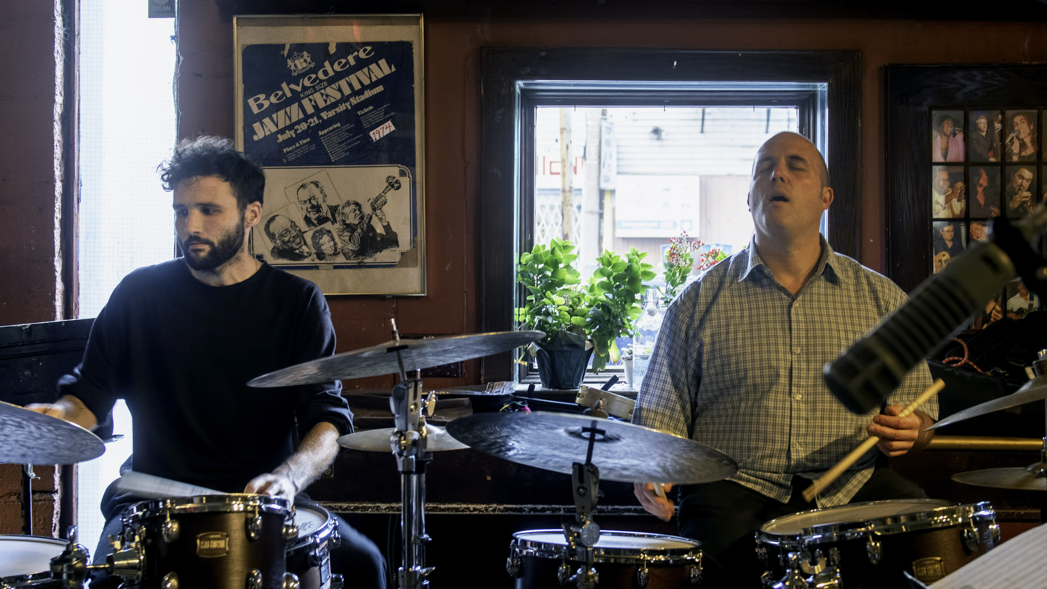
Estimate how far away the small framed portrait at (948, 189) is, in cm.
377.3
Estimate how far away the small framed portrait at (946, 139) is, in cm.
376.6
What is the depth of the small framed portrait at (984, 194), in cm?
376.8
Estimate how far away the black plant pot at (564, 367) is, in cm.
358.4
